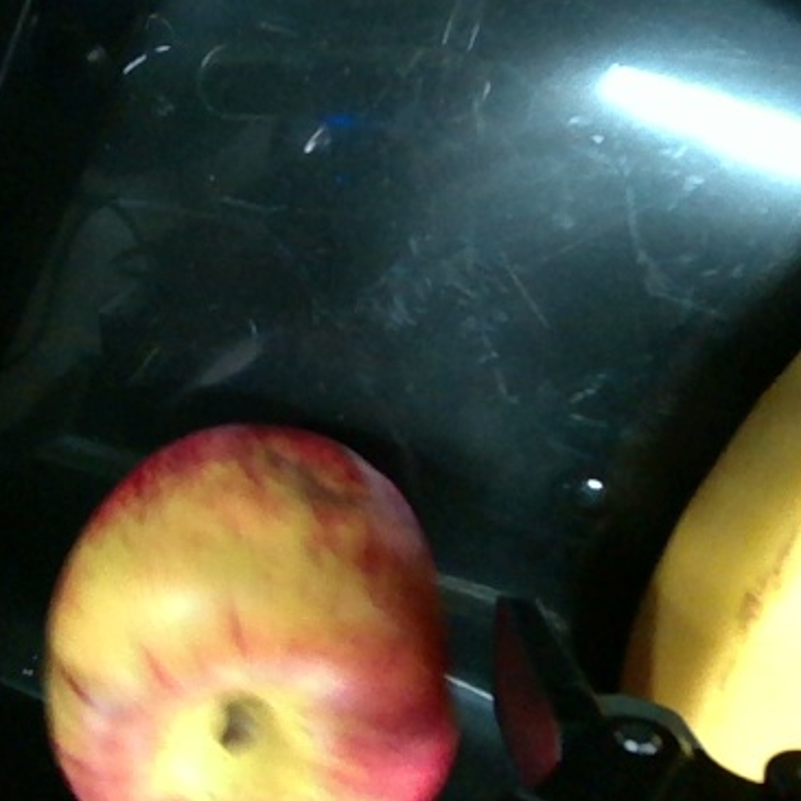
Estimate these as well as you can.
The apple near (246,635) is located 0.03 m from the end effector's fingertips.
